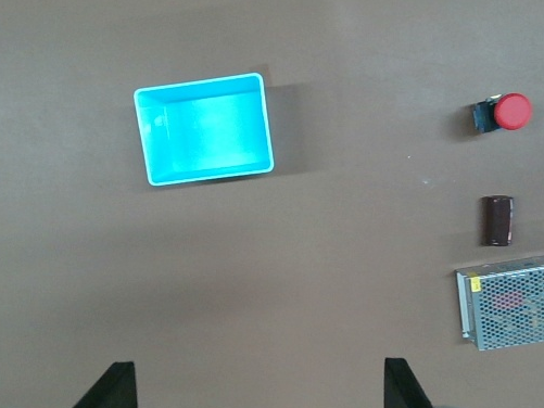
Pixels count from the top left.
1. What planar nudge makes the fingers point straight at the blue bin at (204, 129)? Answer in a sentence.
Adjust 97 mm left and 132 mm up.
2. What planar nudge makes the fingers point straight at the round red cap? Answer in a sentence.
Adjust 252 mm right and 147 mm up.
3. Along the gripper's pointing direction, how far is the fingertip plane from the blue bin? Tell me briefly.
About 383 mm.
